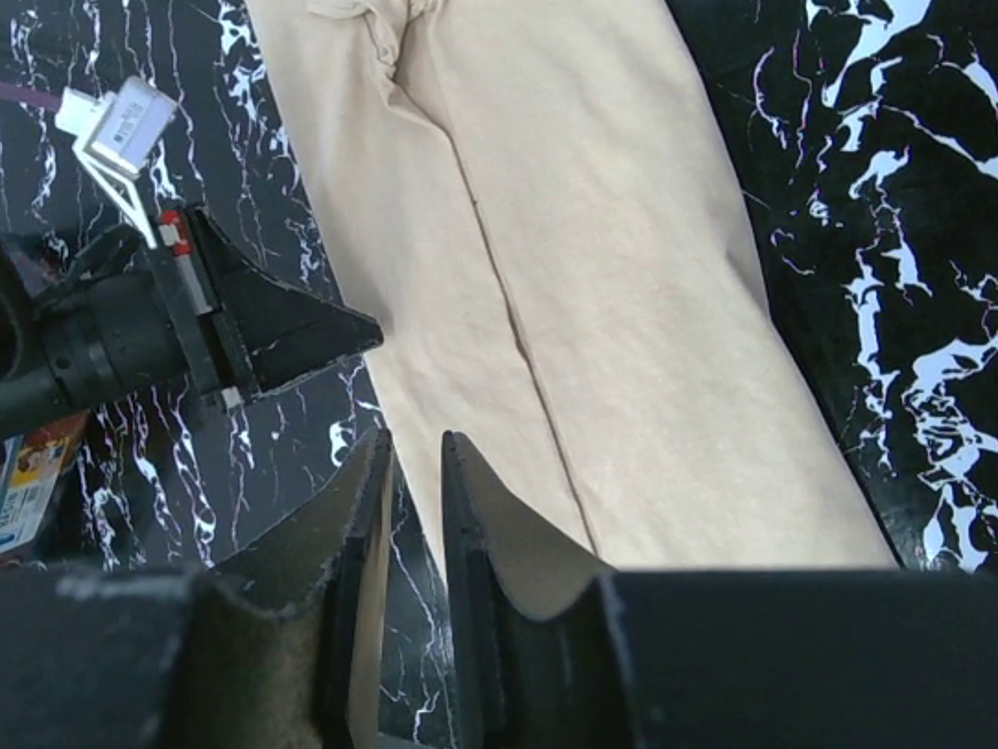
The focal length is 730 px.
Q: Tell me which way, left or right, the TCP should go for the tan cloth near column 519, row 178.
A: Right.
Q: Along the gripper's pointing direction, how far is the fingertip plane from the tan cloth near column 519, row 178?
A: 21.4 centimeters.
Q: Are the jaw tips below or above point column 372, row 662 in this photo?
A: Above.
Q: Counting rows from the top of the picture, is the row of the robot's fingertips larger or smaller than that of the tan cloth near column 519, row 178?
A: Larger.
